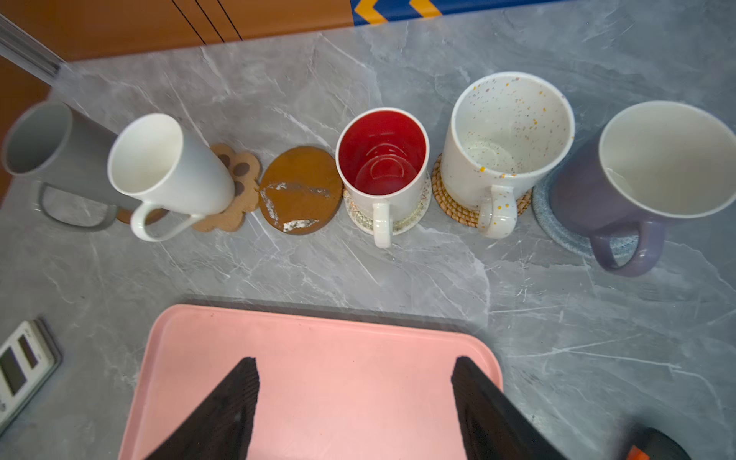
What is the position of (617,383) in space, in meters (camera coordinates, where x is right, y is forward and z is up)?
(0.229, 0.228, -0.133)

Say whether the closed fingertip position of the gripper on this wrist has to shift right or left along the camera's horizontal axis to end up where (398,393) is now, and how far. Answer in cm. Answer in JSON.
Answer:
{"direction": "right", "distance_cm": 3.9}

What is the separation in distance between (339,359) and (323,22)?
0.46 m

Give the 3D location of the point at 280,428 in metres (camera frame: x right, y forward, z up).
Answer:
(-0.080, 0.261, -0.195)

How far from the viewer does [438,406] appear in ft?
0.80

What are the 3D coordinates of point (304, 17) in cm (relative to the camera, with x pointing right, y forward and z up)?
(-8.7, 41.3, 30.7)

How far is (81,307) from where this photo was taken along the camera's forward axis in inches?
13.51

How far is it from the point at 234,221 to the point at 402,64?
0.991 feet

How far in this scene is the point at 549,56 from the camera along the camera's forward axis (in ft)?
1.06

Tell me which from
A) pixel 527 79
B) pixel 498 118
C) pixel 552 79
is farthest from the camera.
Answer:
pixel 552 79

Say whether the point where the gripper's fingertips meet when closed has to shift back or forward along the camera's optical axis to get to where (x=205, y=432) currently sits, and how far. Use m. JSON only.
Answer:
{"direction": "back", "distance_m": 0.031}

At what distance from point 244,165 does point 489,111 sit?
29.9 cm

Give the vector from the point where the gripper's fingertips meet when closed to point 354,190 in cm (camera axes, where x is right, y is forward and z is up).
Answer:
(-0.3, 12.9, 7.6)

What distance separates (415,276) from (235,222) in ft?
0.76

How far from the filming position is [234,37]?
1.484 ft

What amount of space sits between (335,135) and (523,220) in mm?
244

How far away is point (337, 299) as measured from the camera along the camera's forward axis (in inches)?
11.36

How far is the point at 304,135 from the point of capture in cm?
35.5

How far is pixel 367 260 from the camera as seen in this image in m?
0.29

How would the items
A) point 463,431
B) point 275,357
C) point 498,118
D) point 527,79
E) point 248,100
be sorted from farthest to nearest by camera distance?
point 248,100
point 275,357
point 498,118
point 527,79
point 463,431

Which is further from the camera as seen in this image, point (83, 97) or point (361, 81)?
point (83, 97)

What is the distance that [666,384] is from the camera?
0.730ft

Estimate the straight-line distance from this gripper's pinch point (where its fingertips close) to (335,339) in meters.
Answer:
0.19

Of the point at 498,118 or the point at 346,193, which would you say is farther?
the point at 346,193

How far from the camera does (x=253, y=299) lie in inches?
12.00

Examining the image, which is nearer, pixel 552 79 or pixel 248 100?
pixel 552 79

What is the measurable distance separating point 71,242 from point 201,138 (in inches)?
9.22
